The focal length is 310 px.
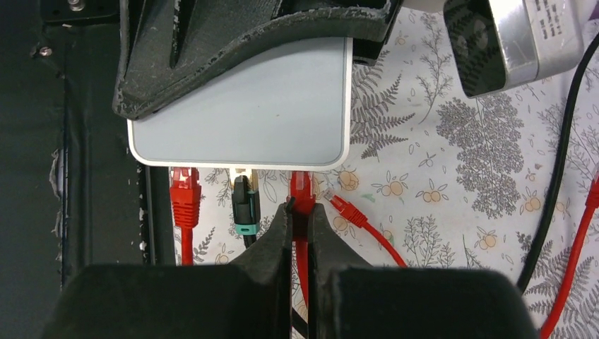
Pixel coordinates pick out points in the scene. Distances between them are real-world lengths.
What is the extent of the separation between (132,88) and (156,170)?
0.149 metres

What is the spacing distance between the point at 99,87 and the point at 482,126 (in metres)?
0.365

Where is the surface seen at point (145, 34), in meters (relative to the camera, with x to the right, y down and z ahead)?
(-0.065, -0.058, 0.126)

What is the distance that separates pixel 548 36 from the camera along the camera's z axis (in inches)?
3.81

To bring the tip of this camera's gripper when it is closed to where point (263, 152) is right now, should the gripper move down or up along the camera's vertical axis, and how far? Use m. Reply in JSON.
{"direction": "up", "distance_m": 0.027}

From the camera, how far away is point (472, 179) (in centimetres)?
28.3

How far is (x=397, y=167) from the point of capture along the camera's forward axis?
0.281 metres

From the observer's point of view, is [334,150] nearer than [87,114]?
Yes

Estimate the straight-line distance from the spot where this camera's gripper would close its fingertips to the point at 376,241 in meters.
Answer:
0.137

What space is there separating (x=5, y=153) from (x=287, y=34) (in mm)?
287

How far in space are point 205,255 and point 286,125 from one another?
0.544 feet

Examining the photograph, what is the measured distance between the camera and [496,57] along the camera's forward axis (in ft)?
0.343

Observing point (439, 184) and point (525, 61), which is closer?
point (525, 61)

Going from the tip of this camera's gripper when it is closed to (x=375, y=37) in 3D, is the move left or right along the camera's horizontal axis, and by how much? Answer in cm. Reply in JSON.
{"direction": "right", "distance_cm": 2.8}

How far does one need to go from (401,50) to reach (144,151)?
27.1 centimetres

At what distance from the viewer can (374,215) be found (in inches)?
10.55

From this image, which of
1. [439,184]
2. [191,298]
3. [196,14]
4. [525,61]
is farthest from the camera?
[439,184]

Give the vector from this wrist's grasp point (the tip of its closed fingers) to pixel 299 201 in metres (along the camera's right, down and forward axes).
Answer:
(-0.001, -0.005, -0.013)

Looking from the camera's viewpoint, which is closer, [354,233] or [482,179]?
[354,233]

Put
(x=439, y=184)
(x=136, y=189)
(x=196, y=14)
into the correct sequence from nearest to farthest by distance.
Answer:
(x=196, y=14)
(x=136, y=189)
(x=439, y=184)

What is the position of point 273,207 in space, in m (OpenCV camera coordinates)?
(-0.025, 0.030, 0.264)

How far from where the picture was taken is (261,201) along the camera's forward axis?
264mm

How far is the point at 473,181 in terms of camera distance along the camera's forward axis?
282 mm

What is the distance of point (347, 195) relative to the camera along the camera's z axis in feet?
0.888

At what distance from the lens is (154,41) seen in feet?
0.413

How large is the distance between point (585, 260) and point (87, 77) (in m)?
0.483

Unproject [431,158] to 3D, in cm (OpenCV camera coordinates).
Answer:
(12.1, -1.3, 28.5)
